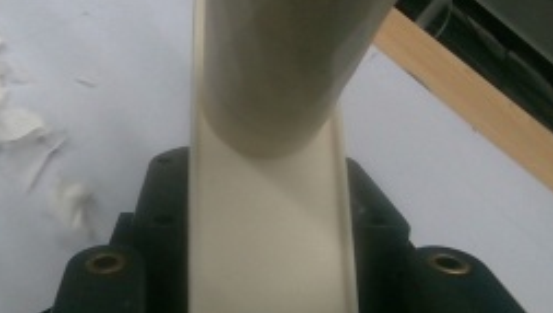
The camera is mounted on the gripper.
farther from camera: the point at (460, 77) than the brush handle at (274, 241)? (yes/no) yes
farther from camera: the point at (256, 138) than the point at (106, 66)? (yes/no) no
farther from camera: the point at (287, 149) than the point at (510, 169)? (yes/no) no
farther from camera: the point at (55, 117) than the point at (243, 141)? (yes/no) yes
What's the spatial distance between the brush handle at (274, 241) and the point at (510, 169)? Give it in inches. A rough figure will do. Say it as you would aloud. eleven inches
